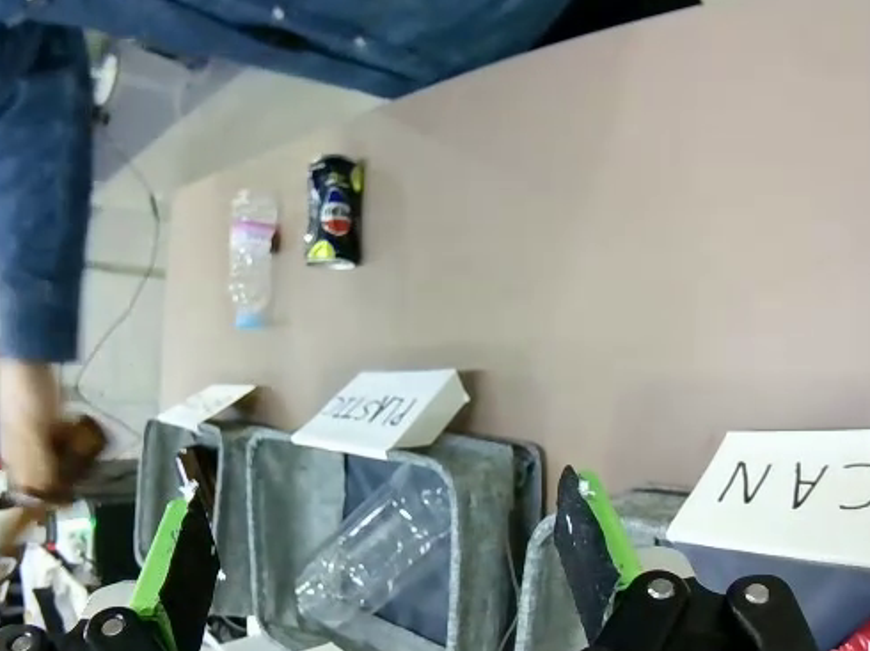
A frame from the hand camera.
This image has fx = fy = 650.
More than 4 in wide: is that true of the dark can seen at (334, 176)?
no
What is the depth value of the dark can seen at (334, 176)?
~63.7 cm
